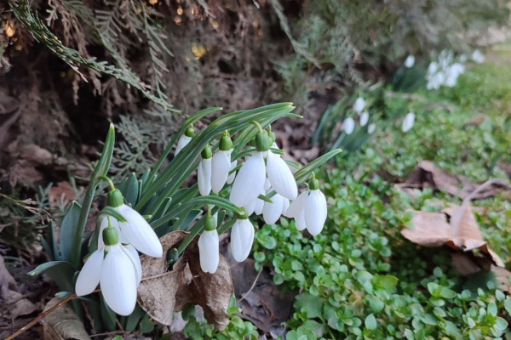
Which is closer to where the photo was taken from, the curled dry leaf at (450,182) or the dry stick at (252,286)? dry stick
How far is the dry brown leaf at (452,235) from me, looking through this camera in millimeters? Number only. 354
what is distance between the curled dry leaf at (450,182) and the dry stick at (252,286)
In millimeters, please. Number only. 183
